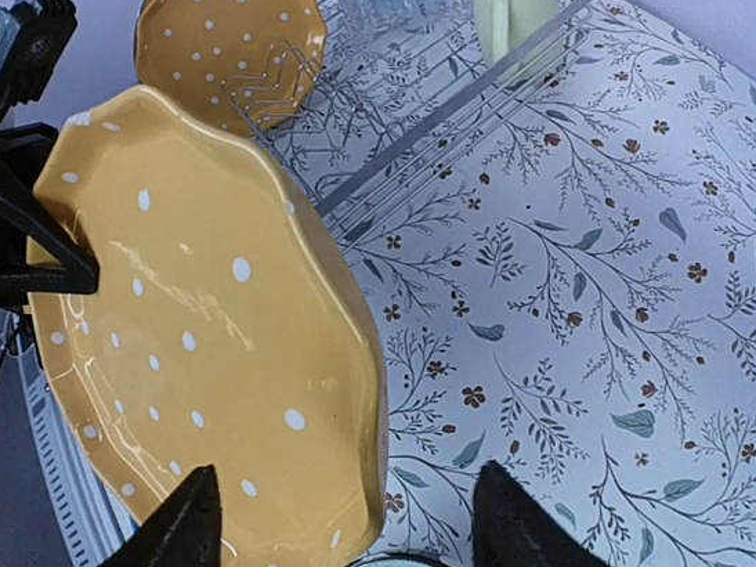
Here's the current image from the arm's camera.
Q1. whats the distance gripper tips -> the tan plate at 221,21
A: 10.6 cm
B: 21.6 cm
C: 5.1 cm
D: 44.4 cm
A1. D

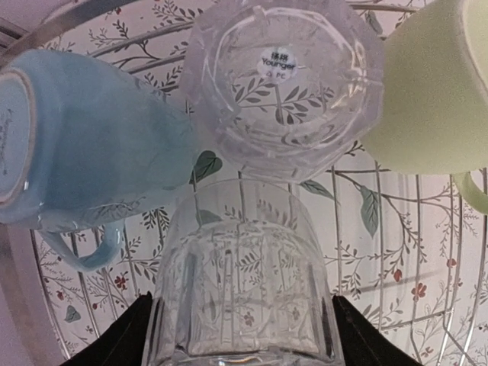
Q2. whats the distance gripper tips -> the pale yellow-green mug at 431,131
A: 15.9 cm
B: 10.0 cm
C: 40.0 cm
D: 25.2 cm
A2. B

